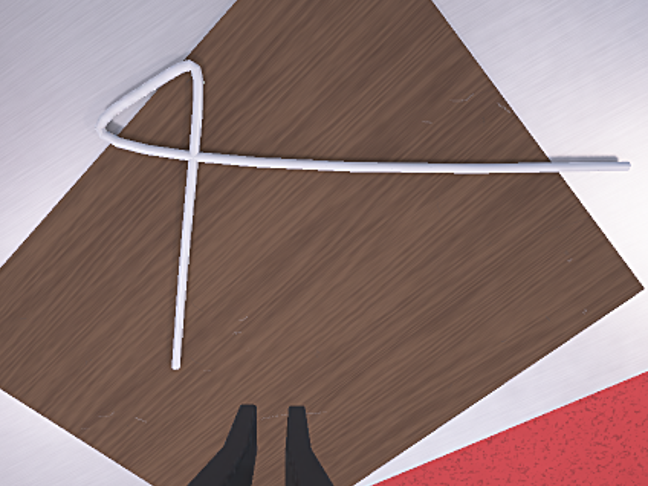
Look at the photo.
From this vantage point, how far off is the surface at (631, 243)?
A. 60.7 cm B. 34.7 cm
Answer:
B.
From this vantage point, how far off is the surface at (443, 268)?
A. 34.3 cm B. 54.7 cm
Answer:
A.
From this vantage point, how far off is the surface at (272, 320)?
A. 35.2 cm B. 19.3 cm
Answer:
A.
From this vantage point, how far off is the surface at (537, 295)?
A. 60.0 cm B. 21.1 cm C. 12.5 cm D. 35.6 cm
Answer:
D.
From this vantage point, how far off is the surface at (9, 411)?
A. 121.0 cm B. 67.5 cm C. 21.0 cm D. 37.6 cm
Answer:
D.
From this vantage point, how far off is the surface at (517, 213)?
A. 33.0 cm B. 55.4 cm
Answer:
A.
